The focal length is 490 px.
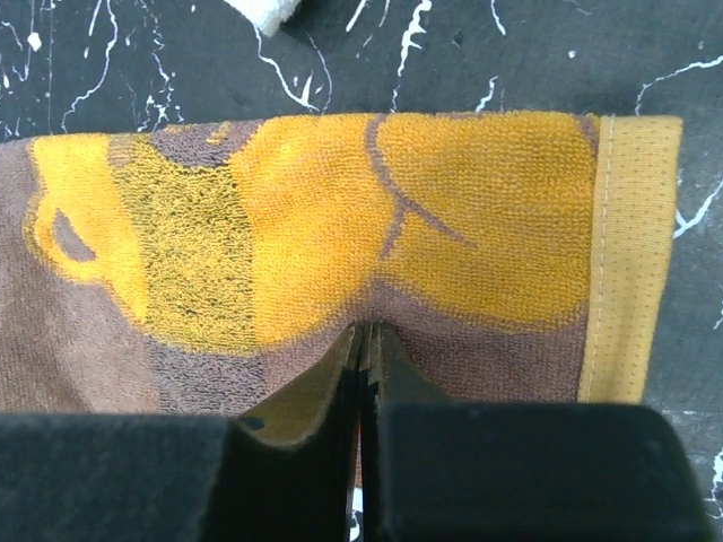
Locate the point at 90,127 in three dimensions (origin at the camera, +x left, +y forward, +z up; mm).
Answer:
(100, 187, 53)

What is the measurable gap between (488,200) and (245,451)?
0.314 ft

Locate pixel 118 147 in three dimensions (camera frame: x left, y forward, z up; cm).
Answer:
(8.1, 16.8, 4.1)

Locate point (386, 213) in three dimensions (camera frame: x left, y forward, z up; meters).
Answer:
(-0.007, 0.134, 0.016)

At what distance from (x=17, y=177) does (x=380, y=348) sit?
163mm

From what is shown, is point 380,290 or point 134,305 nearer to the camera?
point 380,290

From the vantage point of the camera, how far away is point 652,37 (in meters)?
0.110

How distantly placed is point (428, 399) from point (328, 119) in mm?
86

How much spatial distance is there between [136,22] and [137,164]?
0.162ft

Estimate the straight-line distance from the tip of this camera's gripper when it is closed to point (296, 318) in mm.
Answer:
22

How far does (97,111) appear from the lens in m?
0.184

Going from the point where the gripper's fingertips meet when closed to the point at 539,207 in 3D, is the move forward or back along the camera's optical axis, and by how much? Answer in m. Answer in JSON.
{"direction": "back", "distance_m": 0.032}

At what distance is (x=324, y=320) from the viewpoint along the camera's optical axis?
0.150 meters

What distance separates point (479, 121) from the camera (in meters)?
0.119

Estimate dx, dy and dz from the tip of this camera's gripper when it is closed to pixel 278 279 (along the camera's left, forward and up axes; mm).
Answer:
(27, 4, 16)

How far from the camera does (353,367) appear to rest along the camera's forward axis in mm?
111

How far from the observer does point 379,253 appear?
13.8 centimetres

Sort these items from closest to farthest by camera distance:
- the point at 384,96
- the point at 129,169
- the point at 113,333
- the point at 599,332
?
the point at 599,332
the point at 384,96
the point at 129,169
the point at 113,333

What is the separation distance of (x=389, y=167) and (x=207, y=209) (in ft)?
0.207

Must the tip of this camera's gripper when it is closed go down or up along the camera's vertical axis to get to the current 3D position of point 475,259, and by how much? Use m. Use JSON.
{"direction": "up", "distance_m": 0.022}

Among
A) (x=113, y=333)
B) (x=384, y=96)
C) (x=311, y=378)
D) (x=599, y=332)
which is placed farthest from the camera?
(x=113, y=333)

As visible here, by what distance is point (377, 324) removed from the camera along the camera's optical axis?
0.456 ft

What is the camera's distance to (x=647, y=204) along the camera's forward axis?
0.360 feet

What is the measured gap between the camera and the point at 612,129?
0.110 meters

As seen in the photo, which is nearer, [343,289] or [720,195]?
[720,195]

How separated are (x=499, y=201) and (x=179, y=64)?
117mm

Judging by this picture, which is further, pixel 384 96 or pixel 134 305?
pixel 134 305
